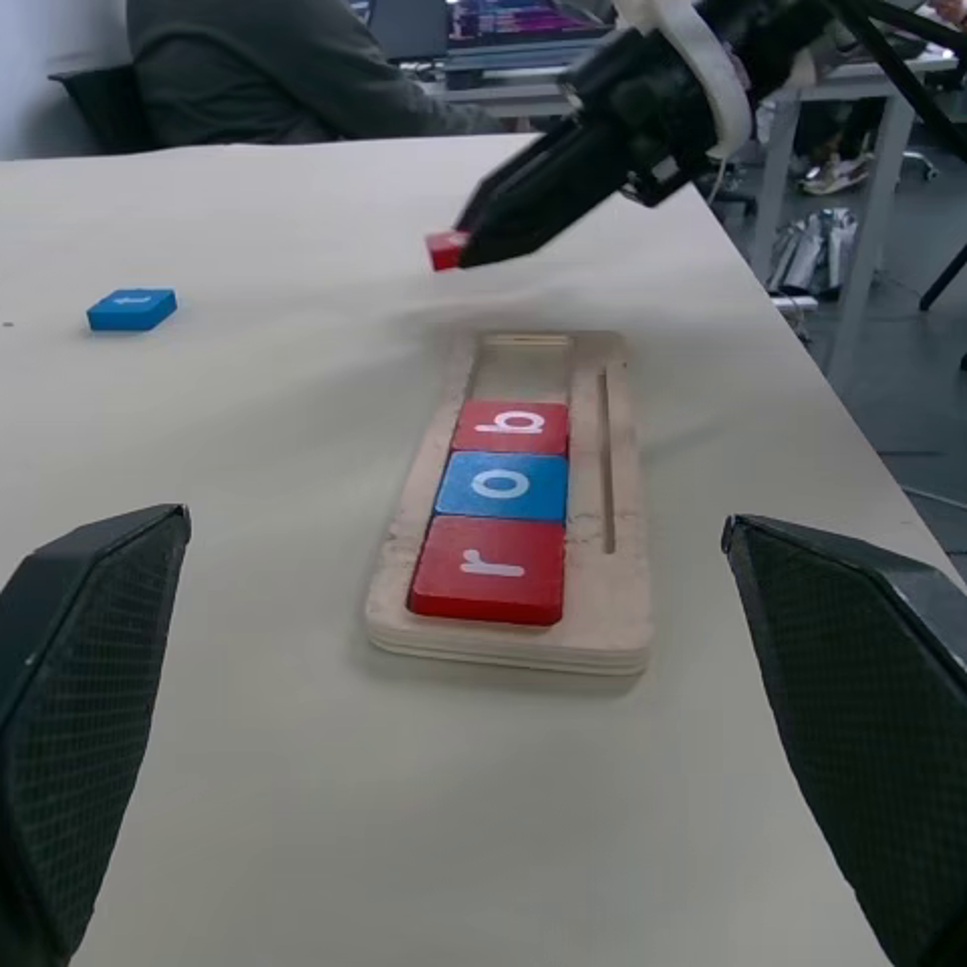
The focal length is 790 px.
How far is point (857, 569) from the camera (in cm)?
7.4
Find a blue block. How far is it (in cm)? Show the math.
Pixel: (488, 484)
Edges: (443, 481), (566, 489)
Apparent size = sqrt((566 - 443)^2 + (489 - 481)^2) = 123 px
True size ≈ 3.0 cm
Distance from the camera = focal length * true size / apparent size = 790 * 3.0 / 123 = 19.3 cm
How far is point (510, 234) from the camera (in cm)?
29.4
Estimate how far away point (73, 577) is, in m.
0.07
